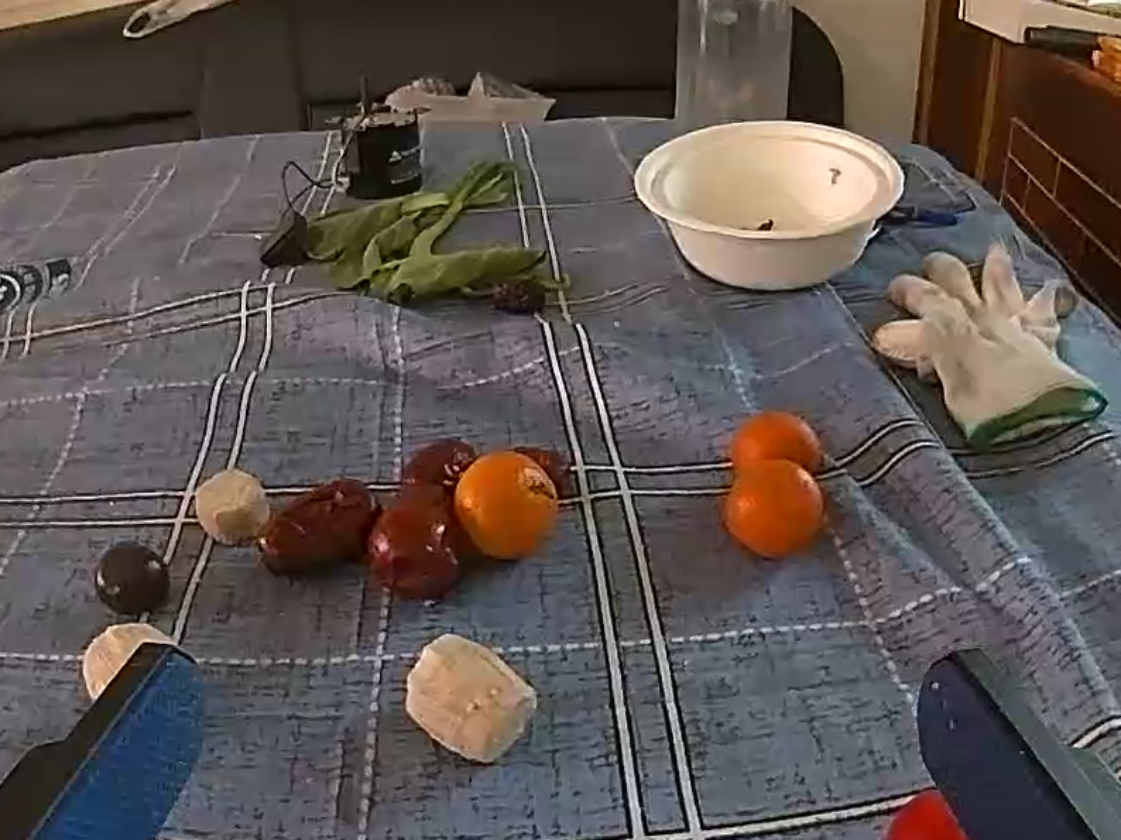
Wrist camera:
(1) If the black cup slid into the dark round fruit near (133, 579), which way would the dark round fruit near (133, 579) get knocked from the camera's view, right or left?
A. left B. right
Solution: A
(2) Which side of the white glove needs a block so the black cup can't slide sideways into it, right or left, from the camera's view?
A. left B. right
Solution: A
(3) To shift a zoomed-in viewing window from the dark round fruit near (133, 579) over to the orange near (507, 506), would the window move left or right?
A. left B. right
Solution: B
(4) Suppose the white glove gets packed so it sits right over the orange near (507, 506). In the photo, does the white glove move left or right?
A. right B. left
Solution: B
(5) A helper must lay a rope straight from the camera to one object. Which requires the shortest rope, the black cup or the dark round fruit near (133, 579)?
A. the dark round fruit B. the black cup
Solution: A
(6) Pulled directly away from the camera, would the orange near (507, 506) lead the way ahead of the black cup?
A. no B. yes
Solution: A
